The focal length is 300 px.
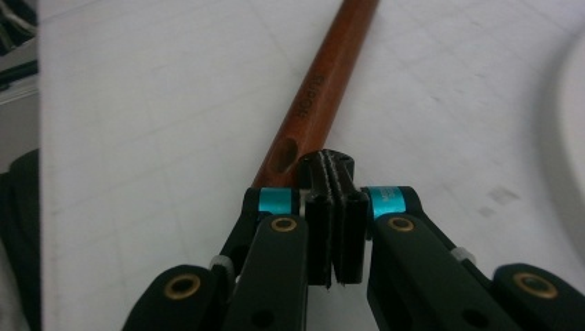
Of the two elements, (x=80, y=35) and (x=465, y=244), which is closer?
(x=465, y=244)

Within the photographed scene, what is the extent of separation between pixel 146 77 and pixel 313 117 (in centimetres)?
10.2

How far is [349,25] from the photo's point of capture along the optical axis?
129 mm

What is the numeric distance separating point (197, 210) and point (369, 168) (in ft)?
0.223

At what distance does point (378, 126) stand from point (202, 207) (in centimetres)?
7.9

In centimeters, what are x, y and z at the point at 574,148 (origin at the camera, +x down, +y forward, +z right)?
(-0.6, 10.5, 9.9)

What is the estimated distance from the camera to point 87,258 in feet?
0.361

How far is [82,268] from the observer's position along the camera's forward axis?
0.355 feet

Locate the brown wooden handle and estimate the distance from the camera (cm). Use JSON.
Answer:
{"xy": [320, 90], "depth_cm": 10.6}

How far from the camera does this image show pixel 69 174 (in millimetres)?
129

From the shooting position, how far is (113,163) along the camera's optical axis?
12.9cm

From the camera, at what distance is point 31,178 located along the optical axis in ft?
0.711

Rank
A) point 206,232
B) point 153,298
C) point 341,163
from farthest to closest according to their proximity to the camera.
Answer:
point 206,232 > point 341,163 > point 153,298

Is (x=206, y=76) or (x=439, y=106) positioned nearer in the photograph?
(x=439, y=106)

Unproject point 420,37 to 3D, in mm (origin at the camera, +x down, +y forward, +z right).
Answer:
(-63, 148, 64)

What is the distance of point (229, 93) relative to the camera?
143mm

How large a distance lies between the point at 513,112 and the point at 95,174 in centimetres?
17.7

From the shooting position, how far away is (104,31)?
177 mm
